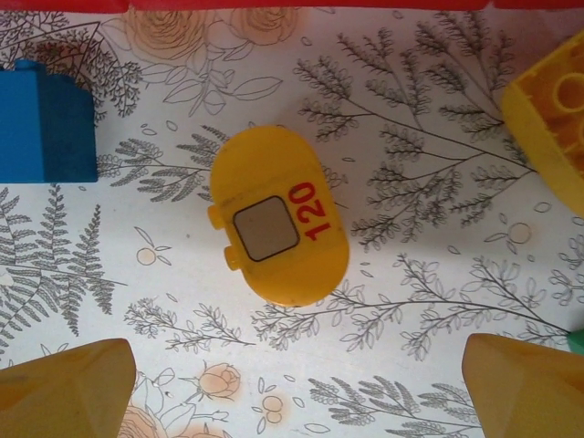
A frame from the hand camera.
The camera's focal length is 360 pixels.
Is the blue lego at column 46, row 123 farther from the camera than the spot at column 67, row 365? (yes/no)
yes
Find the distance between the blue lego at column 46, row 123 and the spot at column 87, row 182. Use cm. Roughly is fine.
3 centimetres
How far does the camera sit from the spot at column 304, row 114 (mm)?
147 millimetres
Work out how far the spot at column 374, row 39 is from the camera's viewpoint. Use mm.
143 millimetres
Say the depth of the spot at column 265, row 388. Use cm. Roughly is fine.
16 centimetres
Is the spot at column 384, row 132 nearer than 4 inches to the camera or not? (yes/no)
no
